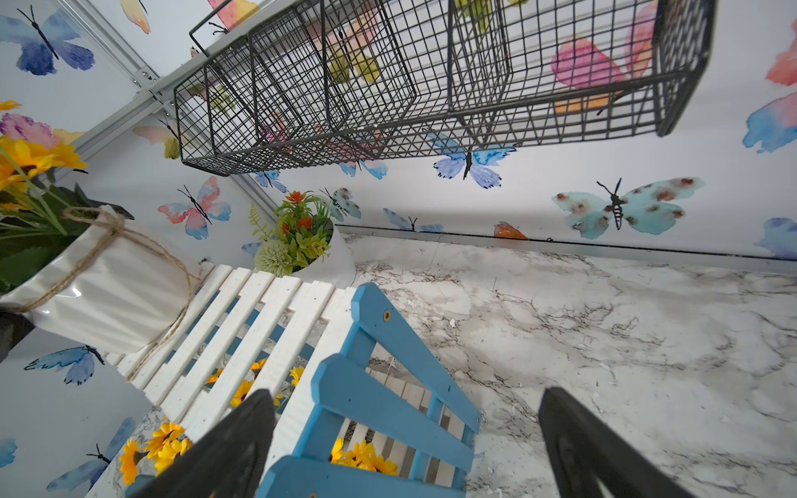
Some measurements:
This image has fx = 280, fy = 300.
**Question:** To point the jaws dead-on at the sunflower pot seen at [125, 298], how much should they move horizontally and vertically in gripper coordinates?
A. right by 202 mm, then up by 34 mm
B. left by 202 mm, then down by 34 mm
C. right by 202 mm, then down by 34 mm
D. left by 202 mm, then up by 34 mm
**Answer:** B

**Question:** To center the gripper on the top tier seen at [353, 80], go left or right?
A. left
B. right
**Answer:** A

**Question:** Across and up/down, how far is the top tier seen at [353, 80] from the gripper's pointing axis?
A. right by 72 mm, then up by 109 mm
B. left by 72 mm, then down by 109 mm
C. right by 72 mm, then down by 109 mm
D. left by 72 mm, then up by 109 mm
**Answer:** D

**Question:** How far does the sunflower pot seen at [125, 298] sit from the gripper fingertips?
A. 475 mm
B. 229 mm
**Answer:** B

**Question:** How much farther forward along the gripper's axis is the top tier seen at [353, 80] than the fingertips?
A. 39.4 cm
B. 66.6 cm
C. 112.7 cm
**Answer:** A

